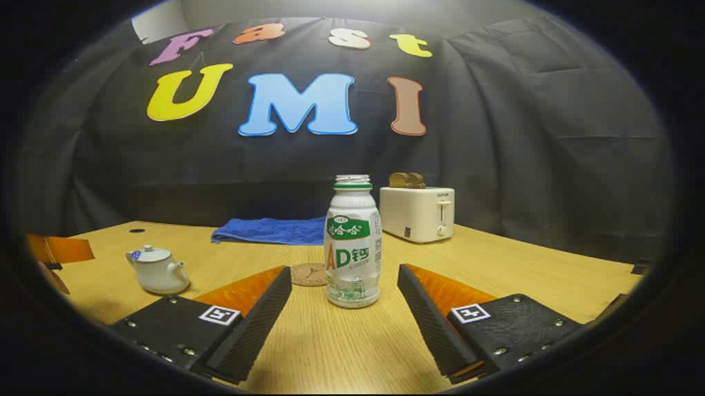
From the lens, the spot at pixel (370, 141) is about 69.8 centimeters away.
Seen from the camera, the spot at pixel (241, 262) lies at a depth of 35.6 centimeters.
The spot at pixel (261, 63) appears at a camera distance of 62.6 centimeters.
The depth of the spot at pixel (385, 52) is 72.6 centimeters.
